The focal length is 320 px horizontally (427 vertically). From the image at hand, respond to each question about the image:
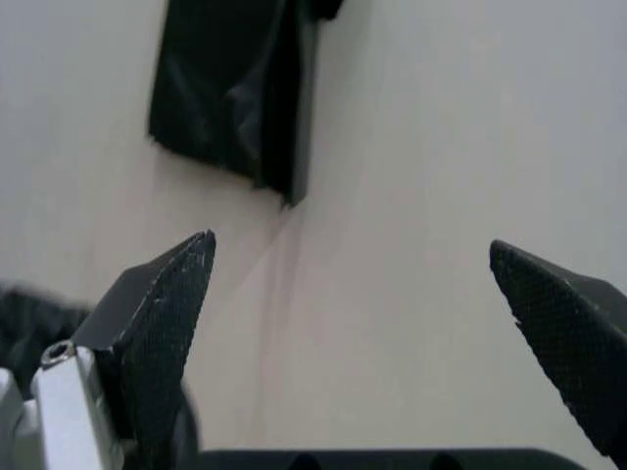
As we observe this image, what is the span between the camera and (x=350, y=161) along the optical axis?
0.454 metres

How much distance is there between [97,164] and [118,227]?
7.9cm

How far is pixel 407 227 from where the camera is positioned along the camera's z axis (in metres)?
0.453

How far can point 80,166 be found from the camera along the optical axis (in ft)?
1.614

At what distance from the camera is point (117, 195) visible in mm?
490

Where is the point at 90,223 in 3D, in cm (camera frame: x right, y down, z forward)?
(-34.5, -1.7, 49.7)

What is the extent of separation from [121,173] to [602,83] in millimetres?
679

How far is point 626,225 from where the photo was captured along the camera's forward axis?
1.378 ft

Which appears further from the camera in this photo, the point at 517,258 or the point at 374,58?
the point at 374,58

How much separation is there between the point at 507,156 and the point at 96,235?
61.5 cm

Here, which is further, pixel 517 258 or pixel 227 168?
pixel 227 168

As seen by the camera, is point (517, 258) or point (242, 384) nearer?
point (517, 258)

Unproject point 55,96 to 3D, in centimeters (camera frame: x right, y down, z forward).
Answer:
(-39.4, -16.4, 48.8)

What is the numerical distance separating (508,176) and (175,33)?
1.563 feet

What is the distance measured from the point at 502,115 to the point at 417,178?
0.416ft

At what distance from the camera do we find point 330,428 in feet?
1.590

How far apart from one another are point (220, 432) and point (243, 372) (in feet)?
0.278

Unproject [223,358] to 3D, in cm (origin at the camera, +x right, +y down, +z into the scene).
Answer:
(-13.4, 14.0, 49.3)

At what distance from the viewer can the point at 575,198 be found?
0.425 metres

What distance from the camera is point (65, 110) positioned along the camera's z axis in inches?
19.22

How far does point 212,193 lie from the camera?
477mm
